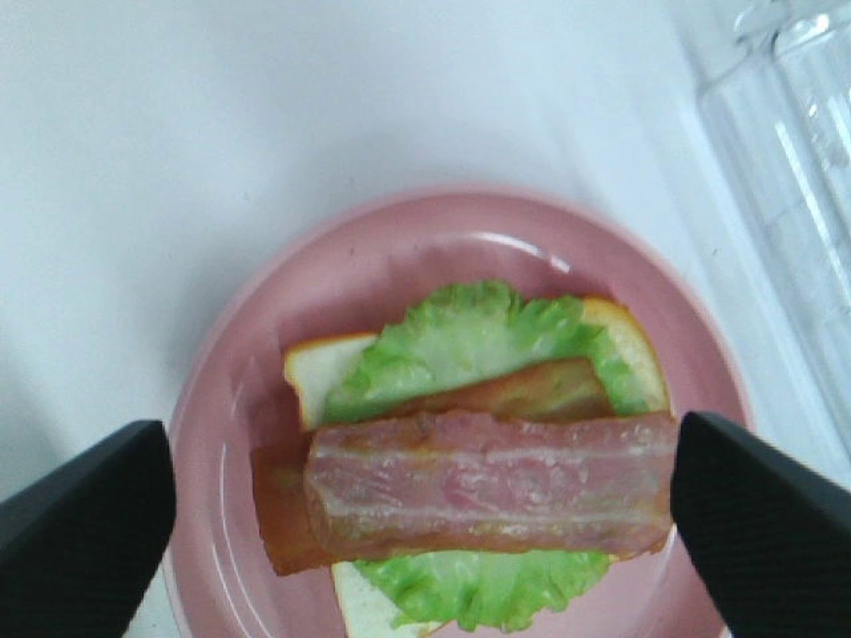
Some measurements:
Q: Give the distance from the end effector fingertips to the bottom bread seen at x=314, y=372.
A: 10.5 centimetres
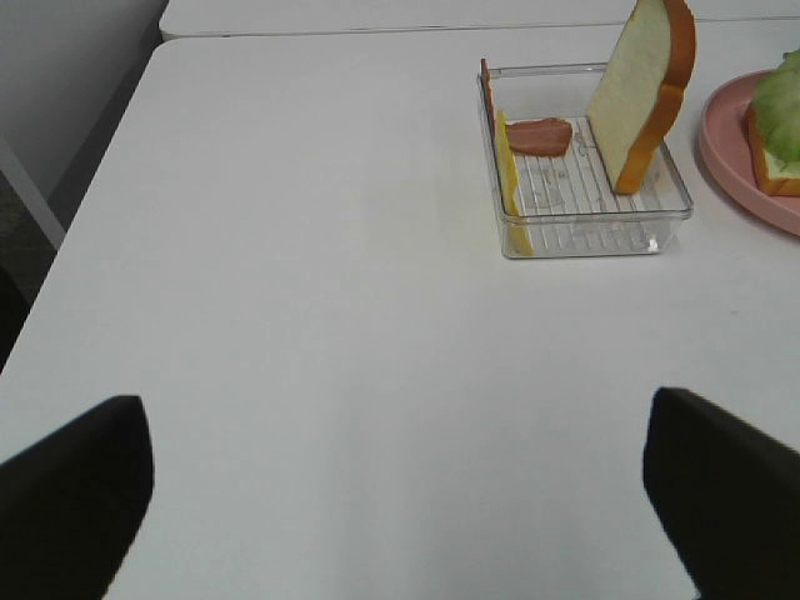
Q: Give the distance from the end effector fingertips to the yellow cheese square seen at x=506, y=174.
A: 37.7 centimetres
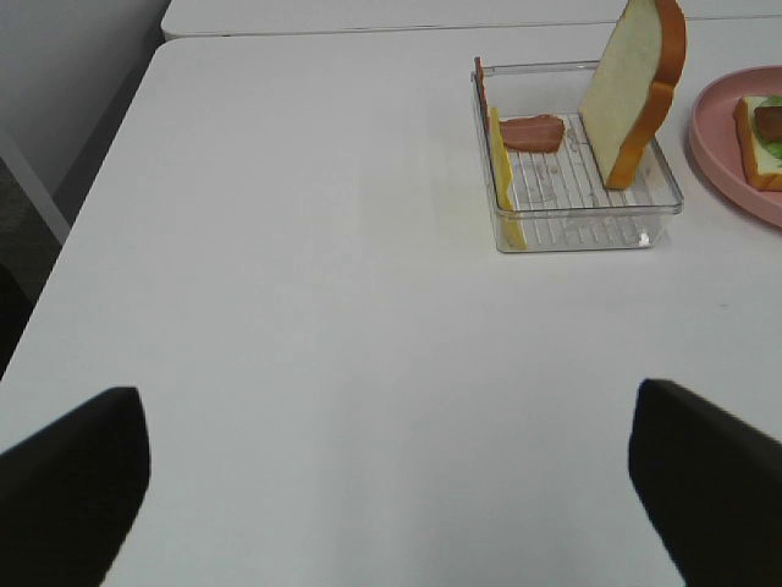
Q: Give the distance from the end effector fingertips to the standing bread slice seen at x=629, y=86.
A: 43.1 centimetres
